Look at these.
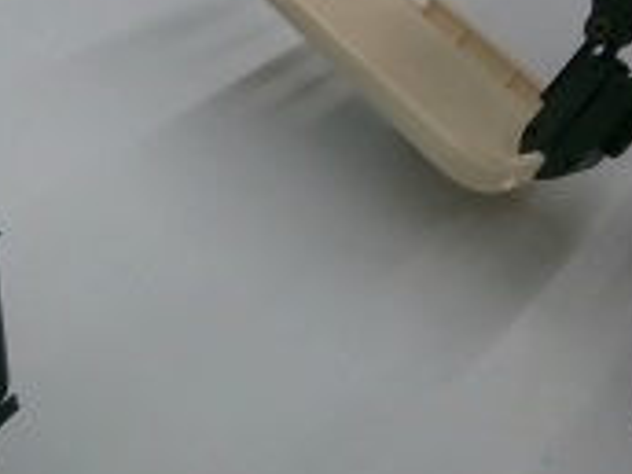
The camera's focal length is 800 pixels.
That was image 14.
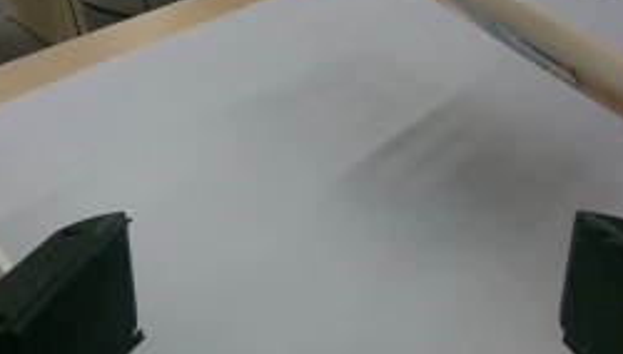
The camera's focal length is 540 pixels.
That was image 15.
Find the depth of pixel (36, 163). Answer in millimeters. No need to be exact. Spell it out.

three hundred twenty-five millimetres

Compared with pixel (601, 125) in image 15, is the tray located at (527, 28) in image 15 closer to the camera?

yes

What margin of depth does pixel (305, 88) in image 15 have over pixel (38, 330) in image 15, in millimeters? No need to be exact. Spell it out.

three hundred thirty-one millimetres

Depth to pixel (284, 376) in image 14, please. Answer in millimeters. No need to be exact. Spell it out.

two hundred forty-nine millimetres

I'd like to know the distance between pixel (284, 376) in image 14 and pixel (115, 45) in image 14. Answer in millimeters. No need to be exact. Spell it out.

two hundred four millimetres

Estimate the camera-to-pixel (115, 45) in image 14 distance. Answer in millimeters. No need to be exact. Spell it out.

three hundred seventy-five millimetres

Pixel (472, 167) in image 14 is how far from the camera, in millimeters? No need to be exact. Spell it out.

two hundred forty-two millimetres

